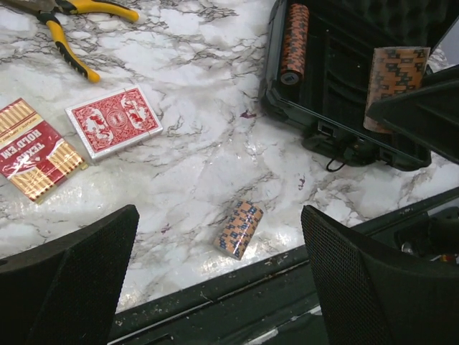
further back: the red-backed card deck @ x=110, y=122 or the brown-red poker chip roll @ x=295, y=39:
The brown-red poker chip roll.
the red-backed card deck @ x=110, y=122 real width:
8.7 centimetres.
